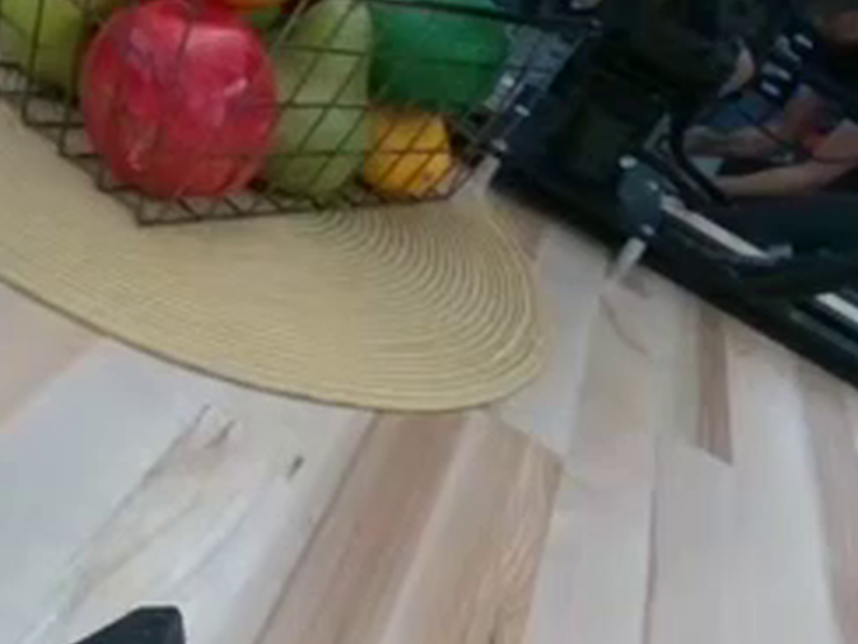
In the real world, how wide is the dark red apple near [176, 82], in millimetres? My estimate is 79 mm.
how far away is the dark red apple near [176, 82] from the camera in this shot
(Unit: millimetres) 453 mm, roughly.
